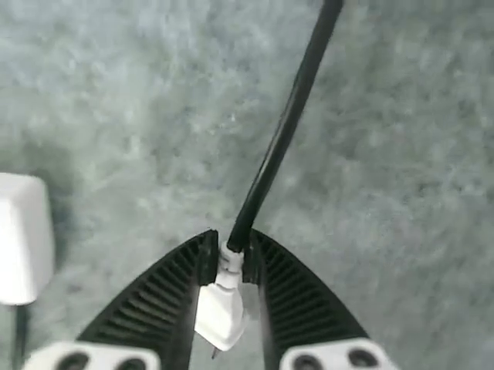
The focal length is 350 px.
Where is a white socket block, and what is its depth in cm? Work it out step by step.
Position in the image: (26, 229)
Edges: (27, 176), (27, 303)
Apparent span = 303 - 176 = 127 px
Actual span ≈ 4.8 cm
Depth = focal length × actual span / apparent span = 350 × 4.8 / 127 = 13.2 cm
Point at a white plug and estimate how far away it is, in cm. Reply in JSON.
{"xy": [221, 319], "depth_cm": 13.1}
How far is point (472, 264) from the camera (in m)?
0.15
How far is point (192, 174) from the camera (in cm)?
13.7
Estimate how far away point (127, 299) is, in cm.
9.1
